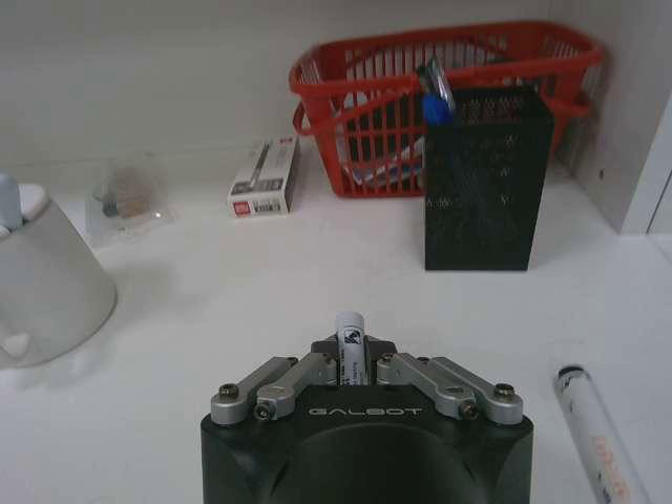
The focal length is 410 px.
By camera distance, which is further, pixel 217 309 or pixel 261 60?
pixel 261 60

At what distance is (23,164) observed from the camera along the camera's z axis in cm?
59.7

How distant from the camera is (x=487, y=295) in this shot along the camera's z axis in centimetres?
27.3

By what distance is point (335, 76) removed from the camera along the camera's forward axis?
457 mm

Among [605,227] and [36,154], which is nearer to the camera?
[605,227]

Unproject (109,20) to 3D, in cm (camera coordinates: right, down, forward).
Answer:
(-25.4, -26.9, 46.7)

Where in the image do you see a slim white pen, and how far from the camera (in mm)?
(349, 338), 200 mm

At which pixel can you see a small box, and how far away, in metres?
[264, 179], 0.406 metres

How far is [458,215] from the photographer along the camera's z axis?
269 millimetres

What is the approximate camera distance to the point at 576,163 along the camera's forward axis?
0.371 m

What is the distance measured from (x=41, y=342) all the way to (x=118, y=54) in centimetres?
38.0

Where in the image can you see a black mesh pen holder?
(486, 179)

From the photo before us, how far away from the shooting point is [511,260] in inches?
11.14

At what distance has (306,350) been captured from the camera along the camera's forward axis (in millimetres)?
256

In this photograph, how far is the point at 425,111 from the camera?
0.766 ft

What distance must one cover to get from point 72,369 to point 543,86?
1.278 ft

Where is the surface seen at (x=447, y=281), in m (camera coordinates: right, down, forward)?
(0.082, 0.019, 0.289)

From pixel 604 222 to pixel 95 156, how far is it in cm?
61.7

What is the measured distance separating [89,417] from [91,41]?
451 mm

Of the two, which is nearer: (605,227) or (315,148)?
(605,227)
